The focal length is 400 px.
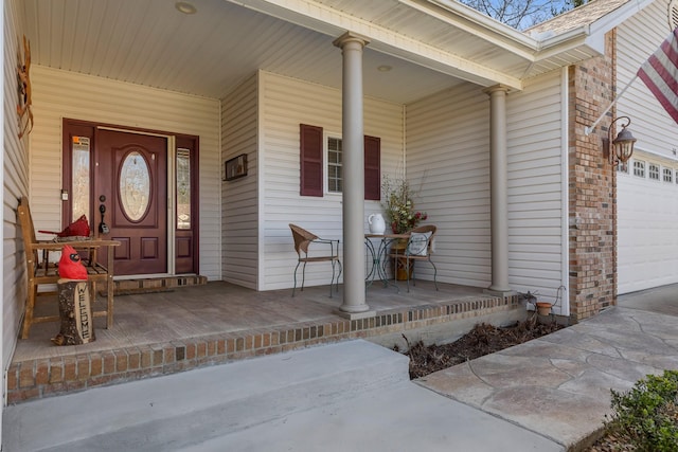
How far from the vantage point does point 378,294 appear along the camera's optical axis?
4.59 m

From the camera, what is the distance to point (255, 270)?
488 centimetres

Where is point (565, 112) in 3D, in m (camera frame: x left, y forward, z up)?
(-2.48, 4.43, 1.24)

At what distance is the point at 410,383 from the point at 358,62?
259 cm

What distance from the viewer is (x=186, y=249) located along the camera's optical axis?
5.55 metres

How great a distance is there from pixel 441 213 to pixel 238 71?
328cm

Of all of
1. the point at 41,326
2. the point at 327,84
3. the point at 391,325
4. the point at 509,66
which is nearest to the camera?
the point at 41,326

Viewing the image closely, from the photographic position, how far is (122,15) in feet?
11.9

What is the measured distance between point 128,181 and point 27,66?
1.96 m

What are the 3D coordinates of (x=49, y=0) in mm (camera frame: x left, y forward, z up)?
(2413, 3371, 1879)

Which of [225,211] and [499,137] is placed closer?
[499,137]

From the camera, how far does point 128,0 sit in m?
3.40

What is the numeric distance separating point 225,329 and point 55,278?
1.17 m

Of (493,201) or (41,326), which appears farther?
(493,201)

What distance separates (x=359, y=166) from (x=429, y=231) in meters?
2.08

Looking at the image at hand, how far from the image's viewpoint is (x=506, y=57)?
4246 millimetres

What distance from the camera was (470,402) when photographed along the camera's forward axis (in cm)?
248

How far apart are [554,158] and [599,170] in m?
0.64

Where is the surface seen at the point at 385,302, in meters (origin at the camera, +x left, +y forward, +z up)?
(-0.47, 4.13, -0.78)

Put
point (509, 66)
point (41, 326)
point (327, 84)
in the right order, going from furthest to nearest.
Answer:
point (327, 84) > point (509, 66) > point (41, 326)

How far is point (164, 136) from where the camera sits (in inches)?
215

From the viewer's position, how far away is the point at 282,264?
16.6ft

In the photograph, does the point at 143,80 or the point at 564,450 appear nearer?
the point at 564,450
